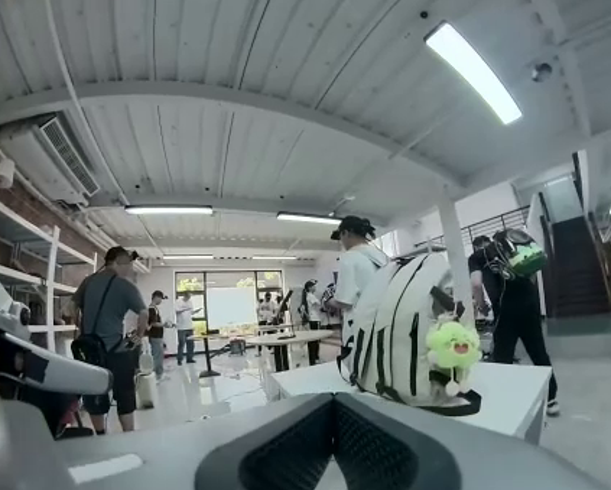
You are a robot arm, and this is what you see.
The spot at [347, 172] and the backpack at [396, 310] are 2.85 m apart.
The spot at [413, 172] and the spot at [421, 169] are 0.27 m apart.
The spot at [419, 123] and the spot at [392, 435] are 2.83 m apart.
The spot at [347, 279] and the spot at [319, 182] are 2.35 m apart.
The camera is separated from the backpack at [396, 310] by 0.49 m.
